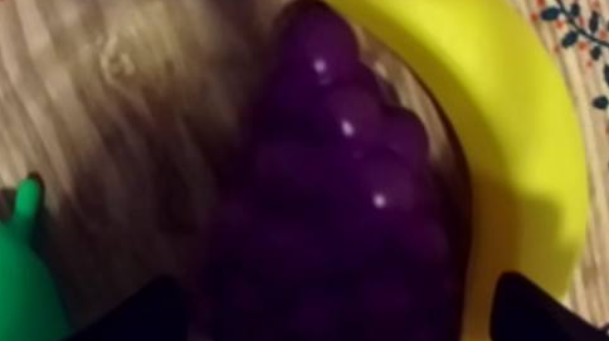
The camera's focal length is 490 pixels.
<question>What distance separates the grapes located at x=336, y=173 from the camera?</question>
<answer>3.7 inches.</answer>
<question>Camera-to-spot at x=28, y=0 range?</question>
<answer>4.3 inches.</answer>
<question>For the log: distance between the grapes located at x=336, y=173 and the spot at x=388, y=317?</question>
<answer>1.2 inches.</answer>
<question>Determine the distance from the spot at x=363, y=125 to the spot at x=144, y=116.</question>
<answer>2.3 inches.</answer>
